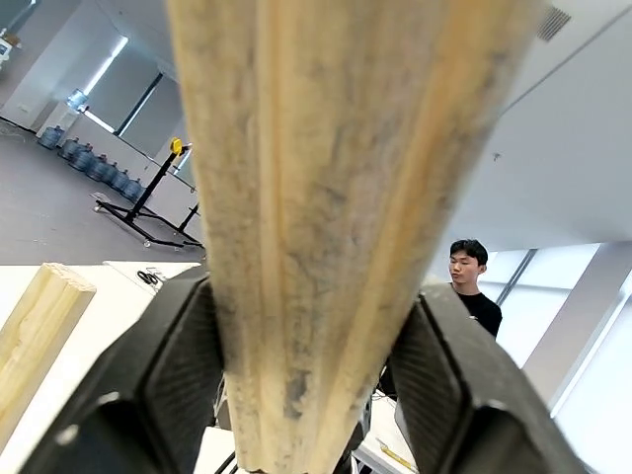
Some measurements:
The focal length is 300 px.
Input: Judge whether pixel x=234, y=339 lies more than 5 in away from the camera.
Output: No.
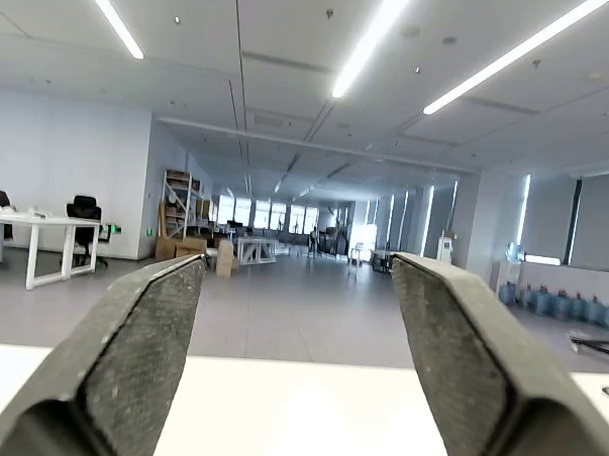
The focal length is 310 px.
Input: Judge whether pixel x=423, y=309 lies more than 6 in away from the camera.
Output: No.
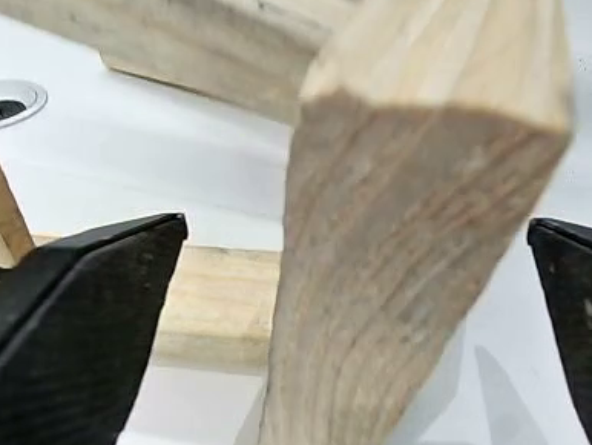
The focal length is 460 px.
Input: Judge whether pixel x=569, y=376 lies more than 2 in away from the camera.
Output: Yes.
